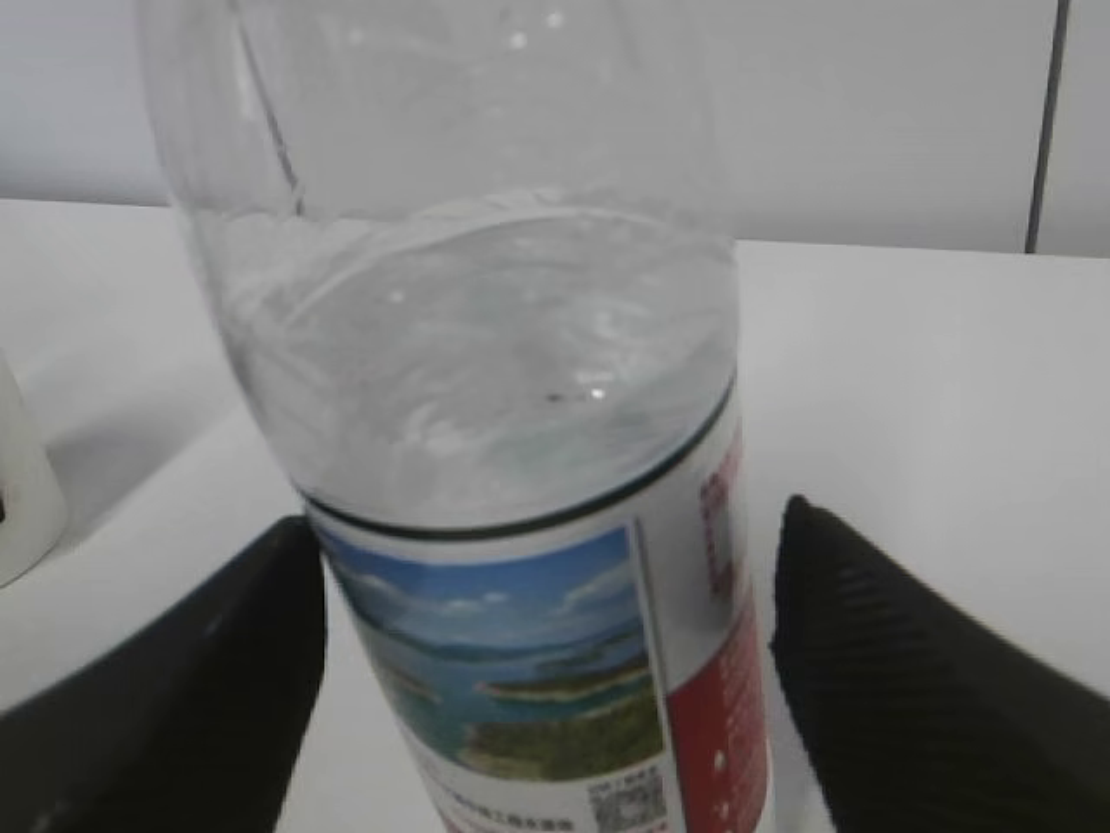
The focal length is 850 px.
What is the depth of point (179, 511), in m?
0.31
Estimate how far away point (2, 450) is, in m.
0.28
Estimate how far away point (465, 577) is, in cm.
9.7
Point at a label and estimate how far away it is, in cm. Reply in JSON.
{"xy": [568, 663], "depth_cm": 10.5}
